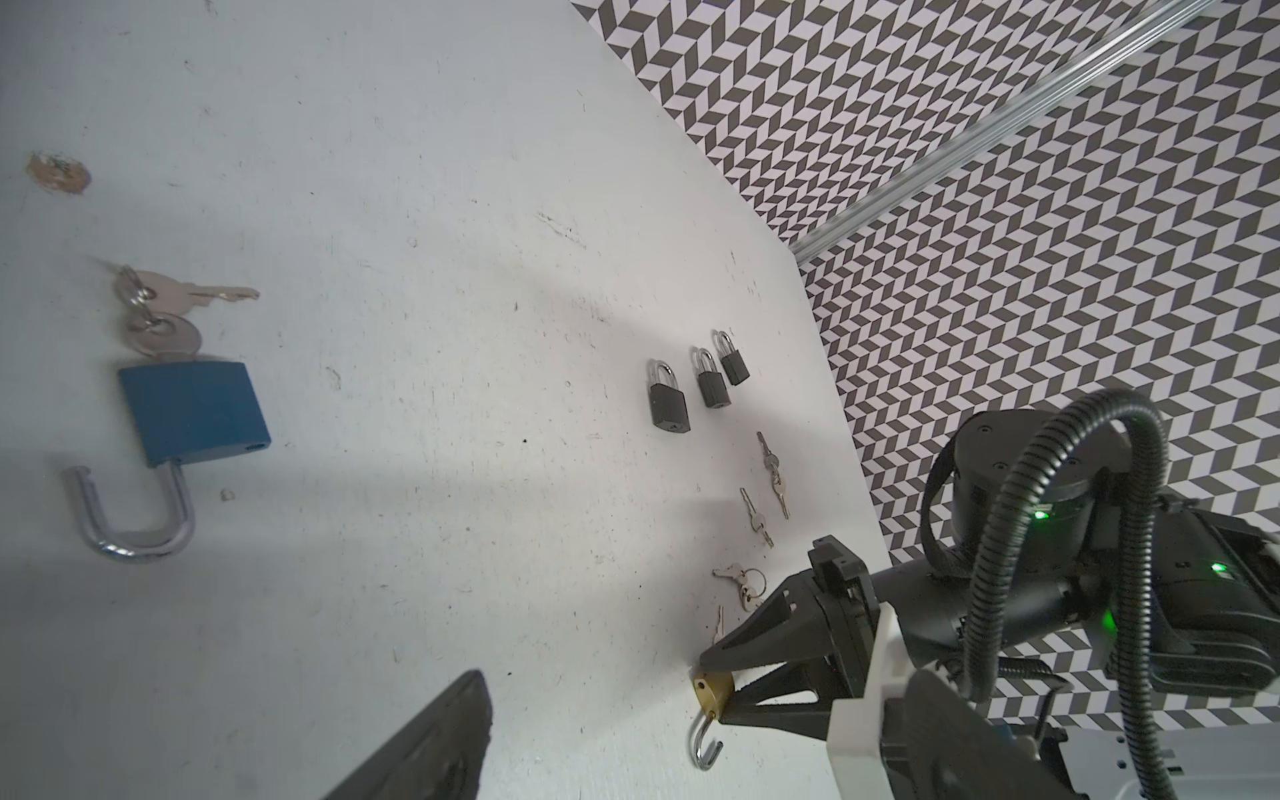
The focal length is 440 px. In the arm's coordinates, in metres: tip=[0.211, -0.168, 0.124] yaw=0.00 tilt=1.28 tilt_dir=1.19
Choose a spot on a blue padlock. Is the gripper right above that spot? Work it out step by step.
Blue padlock: pixel (195, 413)
Spot straight below the gripper: (430, 735)
Gap right in the picture ~ -0.093 m
Gap up in the picture ~ 0.066 m
Picture right, in the arm's axes = (cos(yaw), sin(yaw)) = (cos(0.00), sin(0.00)) = (1.000, 0.000)
Picture up, in the arm's axes = (-sin(yaw), cos(yaw)) = (0.000, 1.000)
Move = gap right * picture right + gap up * picture up = -0.093 * (1.000, 0.000) + 0.066 * (0.000, 1.000) = (-0.093, 0.066) m
Goal = tip + move = (0.211, -0.168) + (-0.093, 0.066) = (0.118, -0.102) m
Distance to move = sqrt((-0.093)**2 + 0.066**2) = 0.114 m
Lined up (within 0.02 m)? 0.114 >= 0.02, so no
